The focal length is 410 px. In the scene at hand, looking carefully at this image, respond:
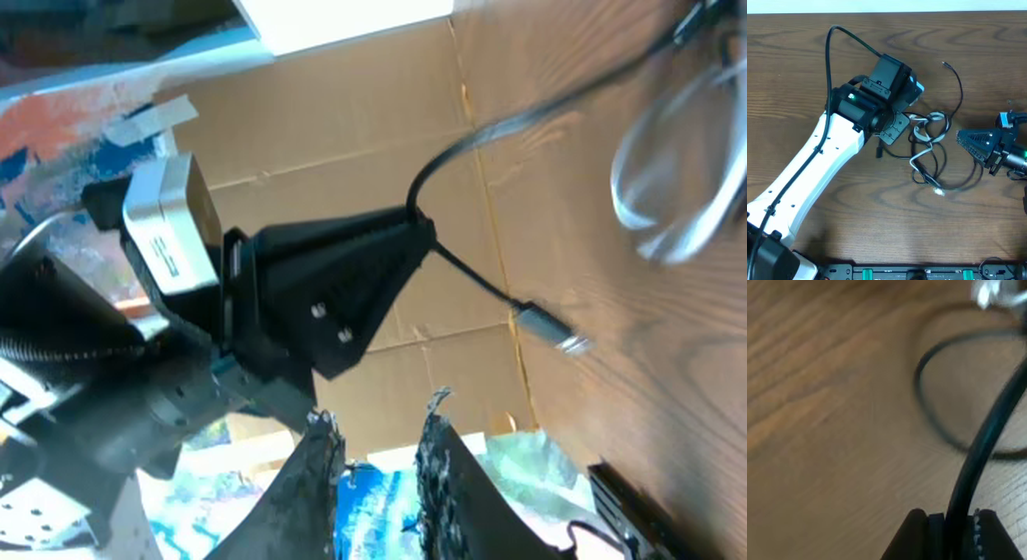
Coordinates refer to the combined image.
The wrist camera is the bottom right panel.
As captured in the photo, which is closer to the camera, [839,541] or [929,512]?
[929,512]

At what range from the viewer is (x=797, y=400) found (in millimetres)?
297

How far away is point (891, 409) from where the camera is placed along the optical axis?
0.279 metres

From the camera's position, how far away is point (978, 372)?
10.22 inches

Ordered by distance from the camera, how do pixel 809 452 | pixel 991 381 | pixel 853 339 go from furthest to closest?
pixel 809 452
pixel 853 339
pixel 991 381

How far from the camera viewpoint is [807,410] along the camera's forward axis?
29.6 centimetres

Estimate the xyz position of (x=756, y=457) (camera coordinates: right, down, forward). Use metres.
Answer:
(-0.090, 0.026, 0.312)

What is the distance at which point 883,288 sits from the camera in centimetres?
26.9

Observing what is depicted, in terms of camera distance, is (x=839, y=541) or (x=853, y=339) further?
(x=839, y=541)

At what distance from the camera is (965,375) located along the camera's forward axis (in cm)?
26.2

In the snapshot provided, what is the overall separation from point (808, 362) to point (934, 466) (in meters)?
0.111

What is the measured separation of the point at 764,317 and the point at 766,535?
15.4 centimetres

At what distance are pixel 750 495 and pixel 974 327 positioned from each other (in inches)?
7.80

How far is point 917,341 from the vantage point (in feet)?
0.878

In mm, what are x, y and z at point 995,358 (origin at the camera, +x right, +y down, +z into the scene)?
(69, -39, 255)

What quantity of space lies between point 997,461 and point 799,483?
13.8 cm

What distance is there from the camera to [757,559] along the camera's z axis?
0.325m
